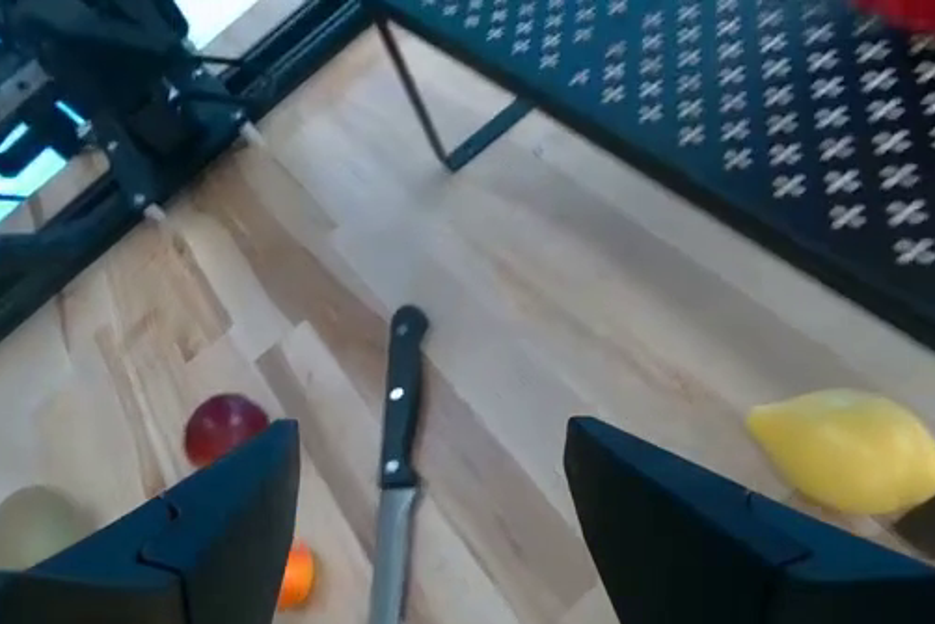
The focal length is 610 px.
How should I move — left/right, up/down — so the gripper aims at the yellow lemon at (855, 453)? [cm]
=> Right 16 centimetres and down 6 centimetres
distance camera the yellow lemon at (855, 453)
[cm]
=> 21 centimetres
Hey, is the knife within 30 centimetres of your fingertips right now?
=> Yep
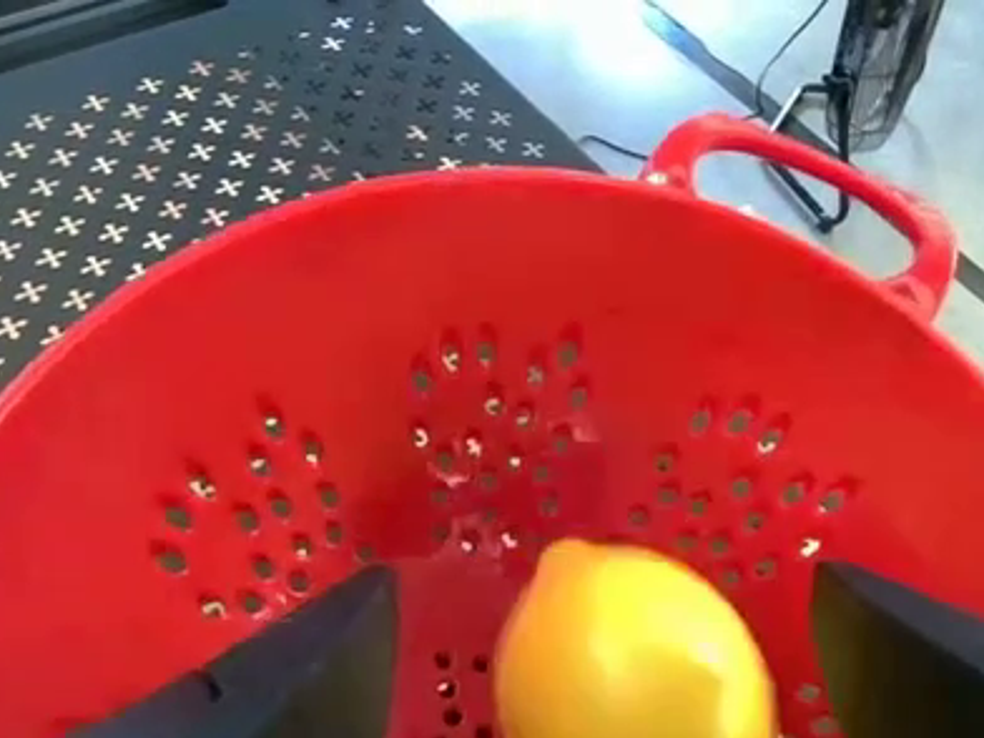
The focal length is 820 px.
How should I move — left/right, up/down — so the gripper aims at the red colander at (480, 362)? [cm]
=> Left 2 centimetres and up 2 centimetres
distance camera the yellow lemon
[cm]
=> 12 centimetres
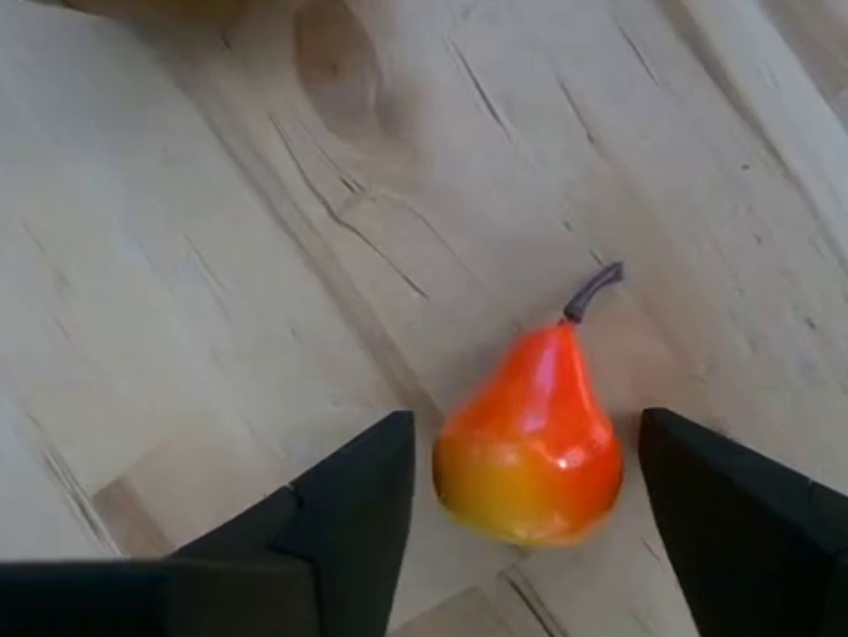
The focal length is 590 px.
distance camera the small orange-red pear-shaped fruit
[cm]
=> 9 centimetres
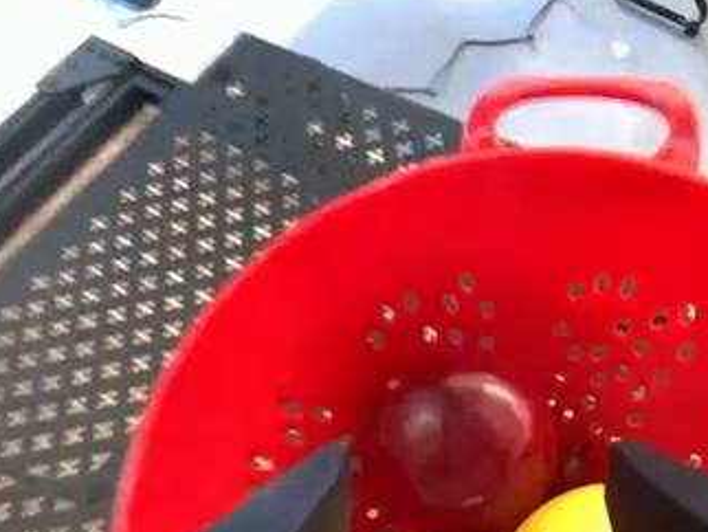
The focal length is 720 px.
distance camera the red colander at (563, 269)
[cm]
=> 18 centimetres
